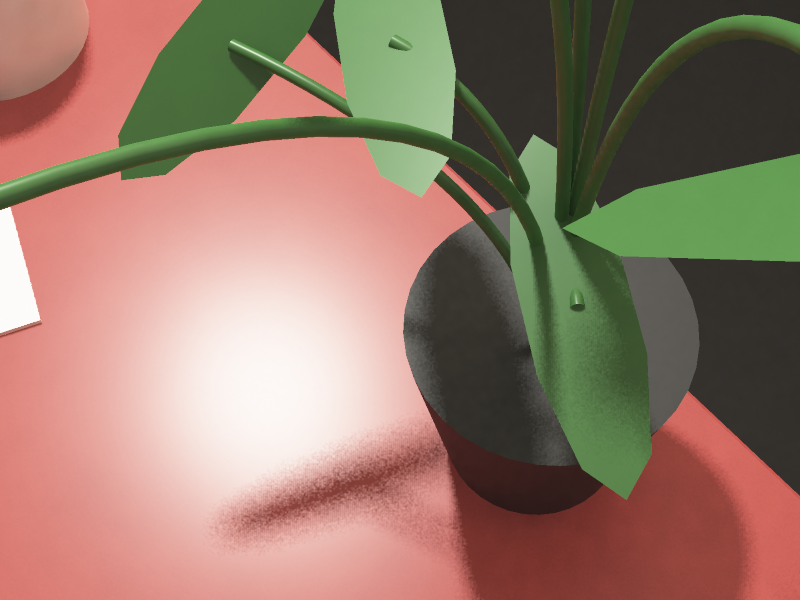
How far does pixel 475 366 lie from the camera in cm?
40.7

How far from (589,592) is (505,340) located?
0.351 feet

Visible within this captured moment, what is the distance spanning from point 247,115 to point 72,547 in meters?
0.200

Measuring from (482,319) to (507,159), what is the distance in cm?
8.0

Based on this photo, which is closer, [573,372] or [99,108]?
[573,372]

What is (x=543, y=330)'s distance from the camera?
34.4 centimetres

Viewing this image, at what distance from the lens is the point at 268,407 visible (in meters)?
0.495

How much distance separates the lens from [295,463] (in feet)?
1.586

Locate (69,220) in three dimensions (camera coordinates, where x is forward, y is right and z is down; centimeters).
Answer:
(53.7, -13.7, -3.3)

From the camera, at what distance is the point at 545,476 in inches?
16.01

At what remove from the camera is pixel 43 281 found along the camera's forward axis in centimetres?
52.3

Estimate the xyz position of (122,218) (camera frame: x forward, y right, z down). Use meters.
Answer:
(0.537, -0.115, -0.034)

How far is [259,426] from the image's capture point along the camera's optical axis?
1.611 ft

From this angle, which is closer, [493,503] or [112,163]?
[112,163]

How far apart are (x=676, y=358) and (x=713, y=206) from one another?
0.746 feet

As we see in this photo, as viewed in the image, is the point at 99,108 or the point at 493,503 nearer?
the point at 493,503

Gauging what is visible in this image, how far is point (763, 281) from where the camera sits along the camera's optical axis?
4.999ft

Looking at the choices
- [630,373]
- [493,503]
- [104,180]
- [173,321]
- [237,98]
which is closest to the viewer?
[630,373]

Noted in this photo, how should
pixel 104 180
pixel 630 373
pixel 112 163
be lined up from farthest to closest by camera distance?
pixel 104 180 > pixel 630 373 > pixel 112 163

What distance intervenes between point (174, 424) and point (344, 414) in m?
0.065

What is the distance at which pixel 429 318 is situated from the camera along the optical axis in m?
0.416

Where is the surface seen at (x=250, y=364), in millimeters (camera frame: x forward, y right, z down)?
(503, -58, 25)
